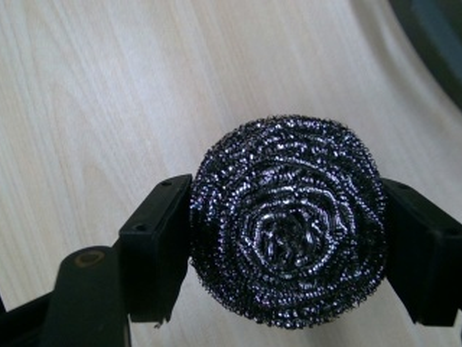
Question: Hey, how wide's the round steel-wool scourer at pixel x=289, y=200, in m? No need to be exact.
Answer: approx. 0.04 metres

